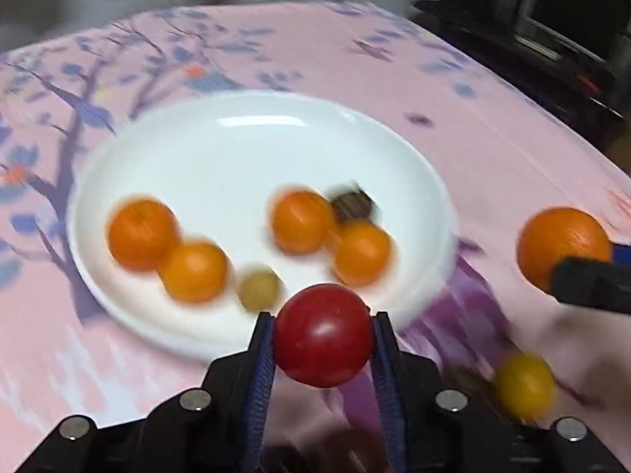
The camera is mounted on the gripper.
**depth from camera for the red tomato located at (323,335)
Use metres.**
0.105 m.

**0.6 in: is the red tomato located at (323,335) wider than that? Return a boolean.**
True

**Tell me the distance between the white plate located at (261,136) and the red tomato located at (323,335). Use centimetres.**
26.0 cm.

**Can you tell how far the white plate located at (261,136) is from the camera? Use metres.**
0.336 m.

